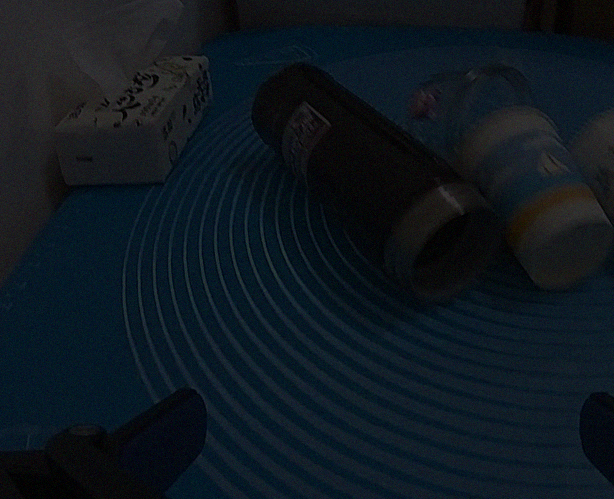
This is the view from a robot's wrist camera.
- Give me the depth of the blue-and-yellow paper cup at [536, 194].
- Approx. 26cm
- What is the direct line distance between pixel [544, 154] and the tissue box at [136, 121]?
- Approx. 26cm
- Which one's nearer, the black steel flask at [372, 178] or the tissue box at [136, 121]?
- The black steel flask
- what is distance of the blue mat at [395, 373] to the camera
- Approx. 25cm
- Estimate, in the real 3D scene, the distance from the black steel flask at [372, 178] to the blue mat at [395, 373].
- Approx. 9cm
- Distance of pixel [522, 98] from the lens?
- Approx. 31cm
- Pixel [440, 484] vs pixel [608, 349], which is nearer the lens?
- Pixel [440, 484]
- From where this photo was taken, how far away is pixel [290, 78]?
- Approx. 36cm
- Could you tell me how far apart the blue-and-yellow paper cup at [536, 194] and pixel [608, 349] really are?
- Approx. 8cm
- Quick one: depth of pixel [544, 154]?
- Approx. 27cm
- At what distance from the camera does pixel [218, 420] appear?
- Approx. 24cm
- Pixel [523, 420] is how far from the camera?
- Approx. 22cm
